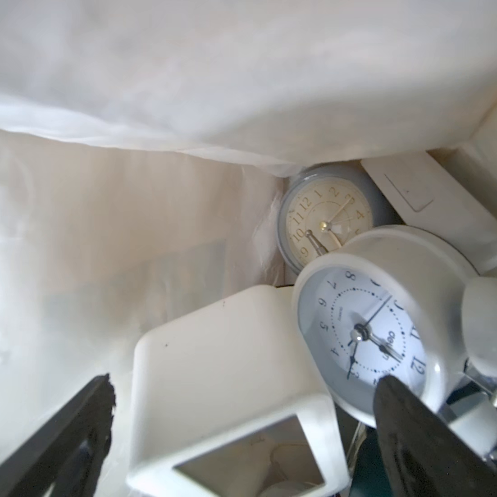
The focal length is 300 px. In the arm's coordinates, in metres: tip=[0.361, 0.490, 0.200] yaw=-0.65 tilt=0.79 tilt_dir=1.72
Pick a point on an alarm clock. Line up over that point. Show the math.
Alarm clock: pixel (368, 326)
Where the gripper would land: (331, 335)
Offset right in the picture ≈ 0.018 m
Offset up in the picture ≈ 0.008 m
Picture right, in the arm's axes = (cos(yaw), sin(yaw)) = (cos(-0.65), sin(-0.65)) = (0.796, -0.605)
Picture up, in the arm's axes = (-sin(yaw), cos(yaw)) = (0.605, 0.796)
Move = offset right · picture right + offset up · picture up = 0.018 · (0.796, -0.605) + 0.008 · (0.605, 0.796) = (0.019, -0.005) m
New position = tip + move = (0.361, 0.490) + (0.019, -0.005) = (0.380, 0.485) m
Length of the move = √(0.019² + (-0.005)²) = 0.01965 m
Lined up to begin with (within 0.02 m)? 0.01965 < 0.02, so yes
